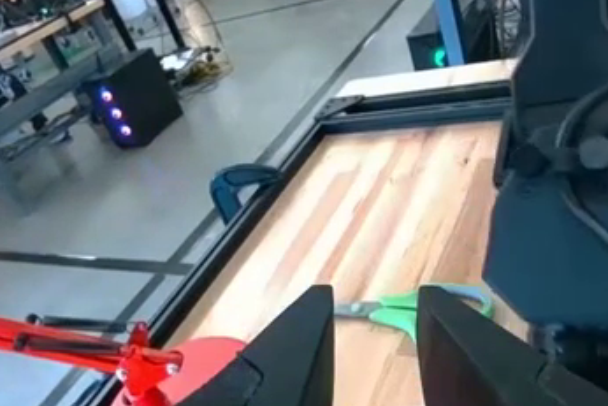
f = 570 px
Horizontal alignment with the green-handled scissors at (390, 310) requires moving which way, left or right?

right

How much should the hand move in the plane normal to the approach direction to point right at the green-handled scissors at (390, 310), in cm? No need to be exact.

right 4 cm, down 19 cm

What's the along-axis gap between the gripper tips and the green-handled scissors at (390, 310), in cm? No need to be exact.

roughly 34 cm

